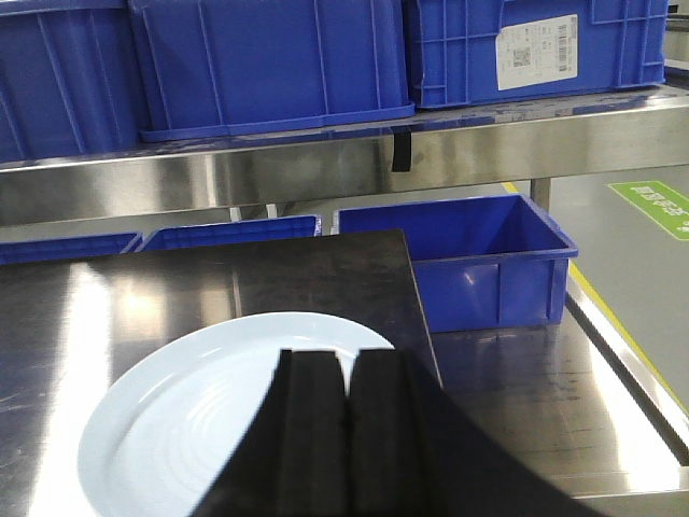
How much distance separates the camera from the point at [291, 169] (millimeters)? Reply in plain English.
Answer: The distance between the lens and the point at [291, 169] is 537 millimeters.
How much distance separates the camera from the point at [293, 128] (millimeters)? Reply in plain English.
Answer: The distance between the lens and the point at [293, 128] is 690 millimeters.
How much distance separates the camera from the point at [207, 347] (millimeters)? Reply in plain English.
Answer: The distance between the lens and the point at [207, 347] is 375 millimeters.
